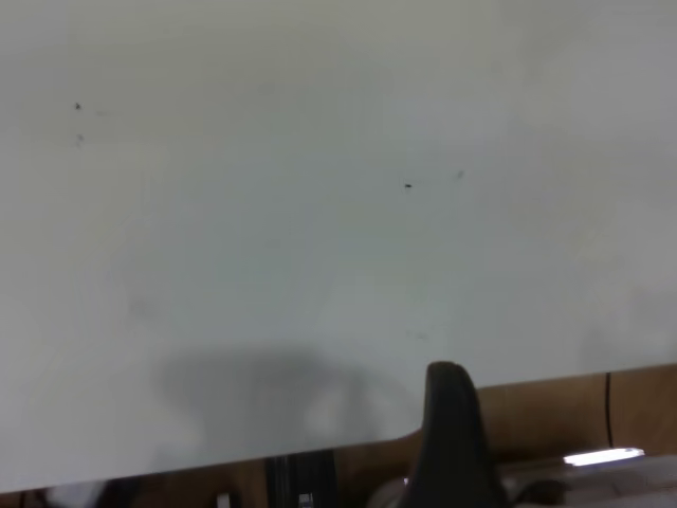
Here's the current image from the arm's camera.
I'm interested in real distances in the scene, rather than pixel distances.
<question>How far do you reckon pixel 362,236 is from pixel 642,170?</question>
<answer>19.5 centimetres</answer>
<question>How far is pixel 598,328 from me, looking through this camera?</question>
<answer>42.4 centimetres</answer>
<question>Estimate how far from the lens pixel 363,224 is.</question>
<answer>41.4 centimetres</answer>
<question>What is the depth value of pixel 642,170?</question>
<answer>43.8 centimetres</answer>
